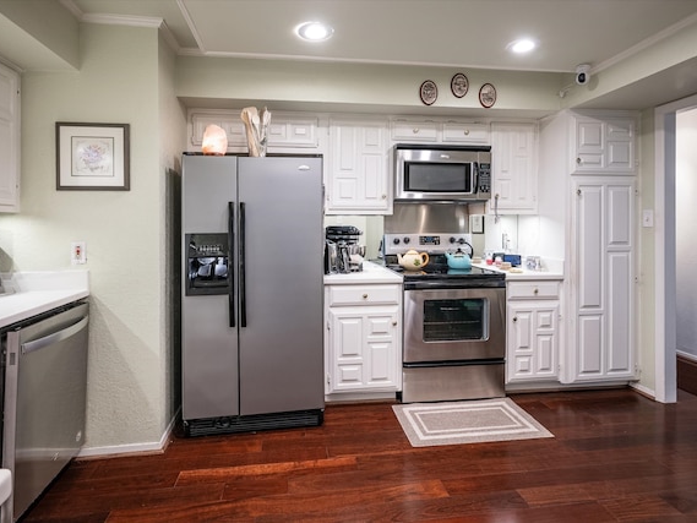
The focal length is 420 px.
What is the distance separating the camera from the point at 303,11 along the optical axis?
220cm

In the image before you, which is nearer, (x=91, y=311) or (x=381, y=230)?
(x=91, y=311)

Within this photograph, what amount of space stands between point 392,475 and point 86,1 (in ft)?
9.42

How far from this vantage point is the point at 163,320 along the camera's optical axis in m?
2.43

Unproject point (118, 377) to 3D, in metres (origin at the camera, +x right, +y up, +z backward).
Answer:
(-1.29, -0.65, -2.34)

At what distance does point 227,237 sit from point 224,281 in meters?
0.26

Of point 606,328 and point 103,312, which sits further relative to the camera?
point 606,328

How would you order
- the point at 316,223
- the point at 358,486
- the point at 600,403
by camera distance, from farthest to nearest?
the point at 600,403
the point at 316,223
the point at 358,486

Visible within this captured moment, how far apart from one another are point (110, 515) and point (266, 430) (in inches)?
37.6

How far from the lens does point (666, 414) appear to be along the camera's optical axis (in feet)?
9.43

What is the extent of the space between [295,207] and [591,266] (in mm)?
2279

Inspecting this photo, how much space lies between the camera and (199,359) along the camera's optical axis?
2.51 meters

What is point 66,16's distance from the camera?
84.4 inches

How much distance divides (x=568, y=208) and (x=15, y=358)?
3.41m

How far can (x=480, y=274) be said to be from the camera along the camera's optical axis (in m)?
3.06

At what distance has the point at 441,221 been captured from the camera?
363cm

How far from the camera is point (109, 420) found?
92.0 inches

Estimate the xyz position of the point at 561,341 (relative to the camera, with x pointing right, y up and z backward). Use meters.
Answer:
(1.62, -0.61, -3.20)

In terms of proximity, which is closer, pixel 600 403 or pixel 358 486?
pixel 358 486

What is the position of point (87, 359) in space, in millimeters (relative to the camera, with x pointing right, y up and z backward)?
(-1430, -537, -2280)

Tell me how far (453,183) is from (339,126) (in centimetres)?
98

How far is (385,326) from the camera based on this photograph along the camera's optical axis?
9.77ft

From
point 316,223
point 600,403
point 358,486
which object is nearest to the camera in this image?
point 358,486
